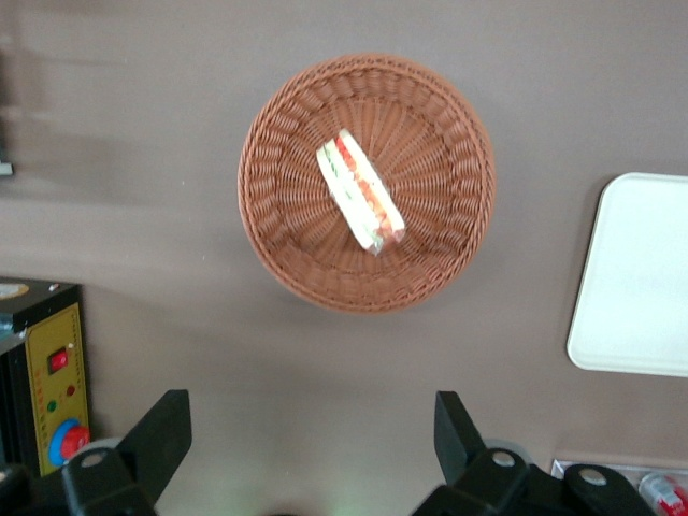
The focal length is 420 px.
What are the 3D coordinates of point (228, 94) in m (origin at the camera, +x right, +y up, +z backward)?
(-0.144, 0.206, -0.505)

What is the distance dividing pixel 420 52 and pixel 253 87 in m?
0.204

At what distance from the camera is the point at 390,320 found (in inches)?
22.60

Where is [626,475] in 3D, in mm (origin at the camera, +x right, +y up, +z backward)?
(420, -319, -624)

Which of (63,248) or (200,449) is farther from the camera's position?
(200,449)

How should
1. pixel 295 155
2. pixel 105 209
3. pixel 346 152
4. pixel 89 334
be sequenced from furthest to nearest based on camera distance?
pixel 89 334 > pixel 105 209 > pixel 295 155 > pixel 346 152

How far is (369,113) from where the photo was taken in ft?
1.624

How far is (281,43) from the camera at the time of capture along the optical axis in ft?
1.604

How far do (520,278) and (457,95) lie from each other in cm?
25.5

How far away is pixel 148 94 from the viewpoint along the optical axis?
0.507 meters

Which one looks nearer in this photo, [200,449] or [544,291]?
[544,291]

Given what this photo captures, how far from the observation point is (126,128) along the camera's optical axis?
20.40 inches

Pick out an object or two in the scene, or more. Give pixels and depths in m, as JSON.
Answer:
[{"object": "basket", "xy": [282, 141], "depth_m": 0.497}, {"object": "sandwich", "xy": [360, 194], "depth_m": 0.440}, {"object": "control box", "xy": [43, 376], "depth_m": 0.499}]

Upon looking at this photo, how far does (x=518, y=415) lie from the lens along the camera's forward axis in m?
0.606

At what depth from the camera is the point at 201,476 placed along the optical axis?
648mm

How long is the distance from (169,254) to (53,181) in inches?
6.79

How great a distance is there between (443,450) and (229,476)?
0.619 metres

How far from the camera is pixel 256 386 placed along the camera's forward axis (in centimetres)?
60.6
